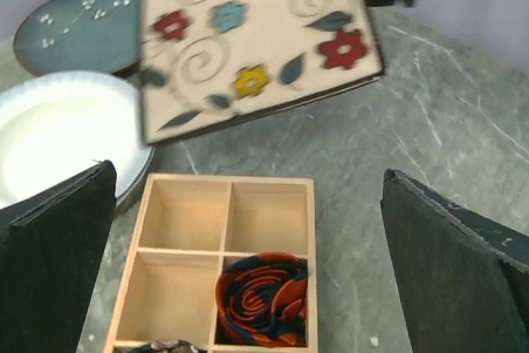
Left or right of the gripper: the wooden tray seen at <199, 224>?
1) right
2) left
2) left
Determine if the end effector, advanced 80 mm along its pointing direction, would still be short of the wooden tray seen at <199, 224>.
1) Yes
2) No
1) Yes
